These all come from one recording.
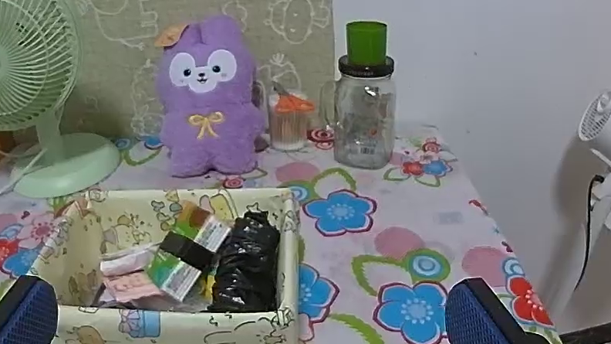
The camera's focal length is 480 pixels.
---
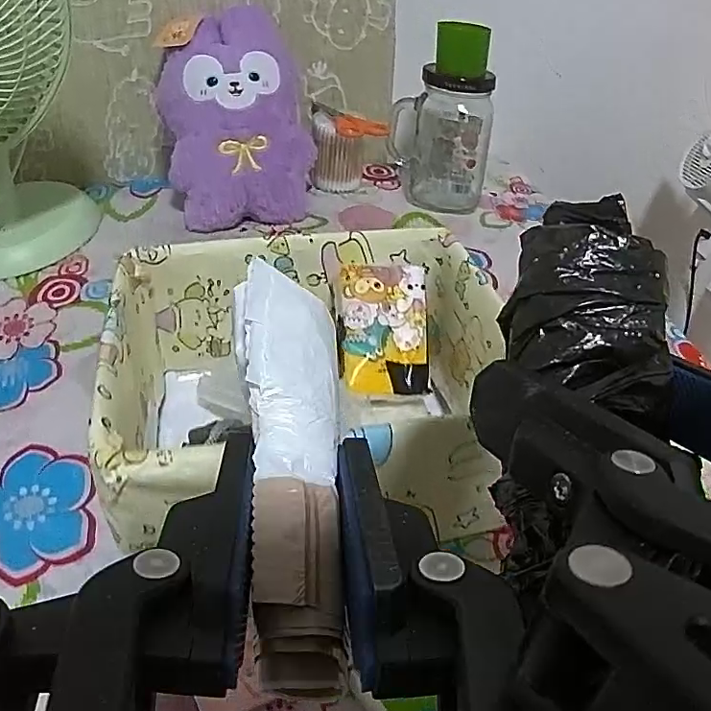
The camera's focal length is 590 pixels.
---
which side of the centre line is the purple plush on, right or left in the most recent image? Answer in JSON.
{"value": "left"}
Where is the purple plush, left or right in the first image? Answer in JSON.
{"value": "left"}
